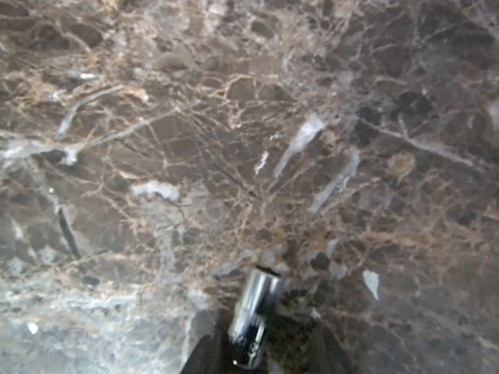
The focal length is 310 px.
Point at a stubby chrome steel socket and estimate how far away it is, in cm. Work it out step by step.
Position in the image: (262, 291)
Edge pixels: (234, 312), (266, 322)
Span in the image = √((266 − 234)² + (322 − 312)²) = 34 px
Real span ≈ 1.1 cm
Depth = focal length × real span / span in the image = 310 × 1.1 / 34 = 10.0 cm
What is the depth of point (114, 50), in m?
0.108
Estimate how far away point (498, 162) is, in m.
0.102
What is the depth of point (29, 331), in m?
0.102
